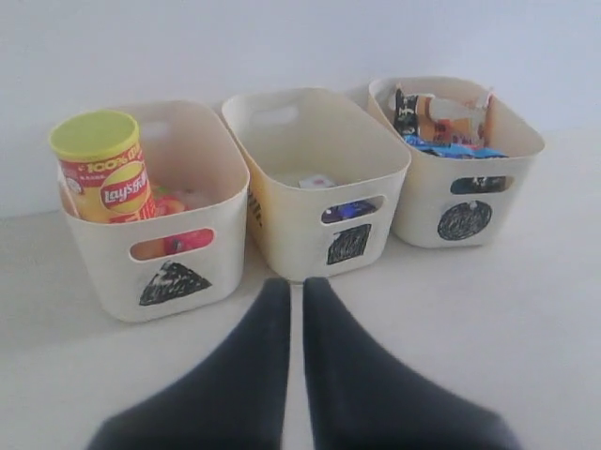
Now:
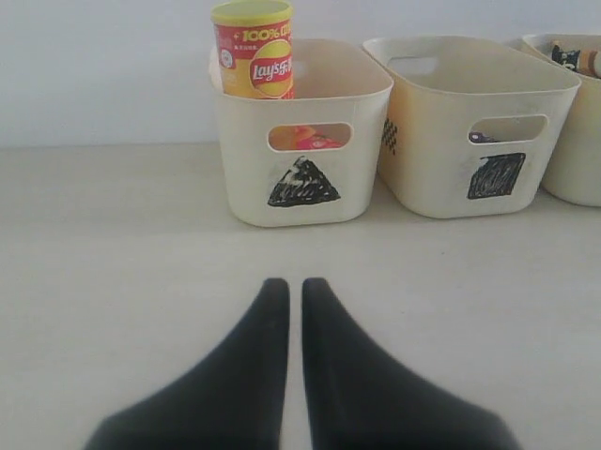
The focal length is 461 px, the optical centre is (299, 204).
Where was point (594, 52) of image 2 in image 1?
[429, 98]
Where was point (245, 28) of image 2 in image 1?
[89, 163]
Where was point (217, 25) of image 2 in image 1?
[60, 160]
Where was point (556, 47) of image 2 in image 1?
[398, 91]
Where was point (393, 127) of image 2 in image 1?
[257, 203]
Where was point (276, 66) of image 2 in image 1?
[129, 186]
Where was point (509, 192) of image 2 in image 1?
[361, 253]
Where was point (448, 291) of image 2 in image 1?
hidden
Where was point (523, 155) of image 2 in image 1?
[369, 225]
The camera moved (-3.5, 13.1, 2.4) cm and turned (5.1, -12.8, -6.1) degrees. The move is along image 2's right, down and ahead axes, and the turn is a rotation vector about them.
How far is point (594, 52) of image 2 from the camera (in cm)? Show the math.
In image 1: (429, 98)
Lens distortion: small
With the camera's turn undone = (429, 98) rotated by (-5.1, 12.8, 6.1) degrees = (556, 154)
Parallax in y = 154 - 52 = 102 px
Pixels from centre = 154 - 204 = -50 px
Depth = (focal length * move down - pixels from centre * move ahead) / parallax = (461 * 13.1 - (-50) * 2.4) / 102 = (6039.1 - (-120)) / 102 = 6159.1 / 102 = 60.4 cm
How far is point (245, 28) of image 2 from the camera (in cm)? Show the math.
In image 1: (89, 163)
Lens distortion: small
With the camera's turn undone = (89, 163) rotated by (-5.1, 12.8, 6.1) degrees = (207, 190)
Parallax in y = 190 - 28 = 162 px
Pixels from centre = 190 - 204 = -14 px
Depth = (focal length * move down - pixels from centre * move ahead) / parallax = (461 * 13.1 - (-14) * 2.4) / 162 = (6039.1 - (-33.6)) / 162 = 6072.7 / 162 = 37.5 cm
